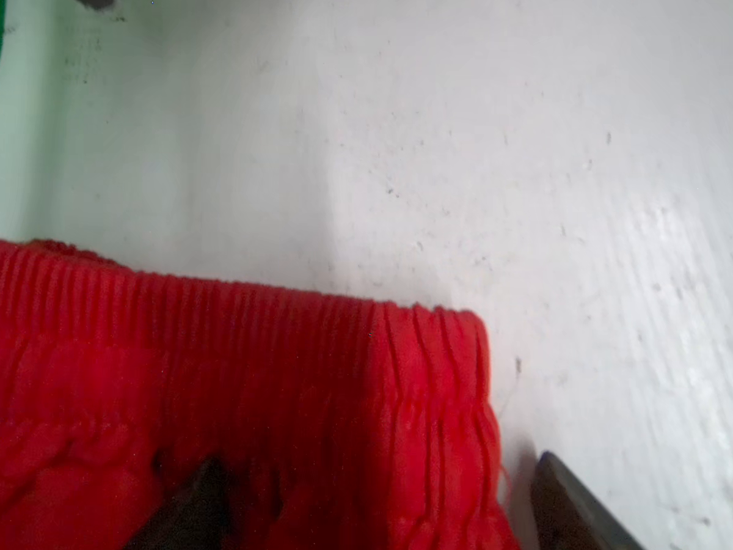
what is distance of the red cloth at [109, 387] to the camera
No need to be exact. ~98 mm.
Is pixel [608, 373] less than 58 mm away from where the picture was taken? No.
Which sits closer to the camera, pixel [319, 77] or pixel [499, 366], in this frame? Pixel [499, 366].
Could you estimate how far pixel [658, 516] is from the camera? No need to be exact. ~94 mm.
